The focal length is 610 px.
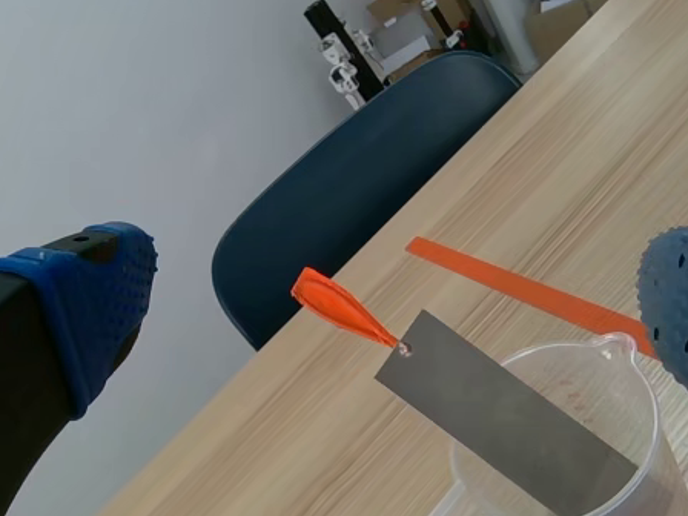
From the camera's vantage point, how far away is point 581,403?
0.996 ft

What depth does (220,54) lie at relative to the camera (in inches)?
64.03

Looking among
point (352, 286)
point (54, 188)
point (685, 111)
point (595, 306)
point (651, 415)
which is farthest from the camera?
point (54, 188)

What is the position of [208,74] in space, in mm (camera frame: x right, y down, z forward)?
(-353, -476, 1562)

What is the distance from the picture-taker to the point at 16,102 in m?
1.115

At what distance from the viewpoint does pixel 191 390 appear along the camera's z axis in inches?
47.87

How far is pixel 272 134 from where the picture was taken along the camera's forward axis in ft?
5.603

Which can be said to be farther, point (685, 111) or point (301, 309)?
point (301, 309)

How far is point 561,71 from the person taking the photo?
0.661 meters

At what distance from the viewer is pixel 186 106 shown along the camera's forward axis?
1.464 m

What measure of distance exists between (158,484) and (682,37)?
645mm

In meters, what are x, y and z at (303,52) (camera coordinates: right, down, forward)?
(-0.134, -0.672, 1.975)

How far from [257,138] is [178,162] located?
30.8 centimetres

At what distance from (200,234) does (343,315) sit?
1.137 m

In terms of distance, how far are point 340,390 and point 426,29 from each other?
212.8 centimetres

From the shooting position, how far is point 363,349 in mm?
518

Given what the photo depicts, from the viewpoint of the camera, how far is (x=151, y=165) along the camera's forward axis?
52.05 inches

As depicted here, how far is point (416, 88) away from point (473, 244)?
273 millimetres

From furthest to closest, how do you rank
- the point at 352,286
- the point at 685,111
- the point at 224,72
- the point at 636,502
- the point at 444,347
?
the point at 224,72 → the point at 352,286 → the point at 685,111 → the point at 444,347 → the point at 636,502

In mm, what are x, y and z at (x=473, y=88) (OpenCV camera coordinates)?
(153, -200, 712)

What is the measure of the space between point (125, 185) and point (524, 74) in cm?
178.2

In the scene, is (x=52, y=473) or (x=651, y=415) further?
(x=52, y=473)

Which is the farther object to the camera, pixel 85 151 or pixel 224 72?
pixel 224 72
